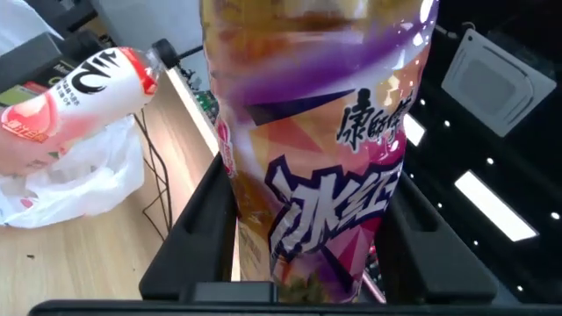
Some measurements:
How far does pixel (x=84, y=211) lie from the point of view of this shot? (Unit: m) 0.288 m.
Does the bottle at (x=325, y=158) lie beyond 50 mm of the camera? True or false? True.
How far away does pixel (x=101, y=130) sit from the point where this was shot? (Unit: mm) 340 mm.
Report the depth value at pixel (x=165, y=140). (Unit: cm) 64.7 cm.
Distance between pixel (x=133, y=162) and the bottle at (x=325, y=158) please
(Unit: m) 0.333 m.
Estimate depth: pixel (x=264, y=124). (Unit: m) 0.071 m.
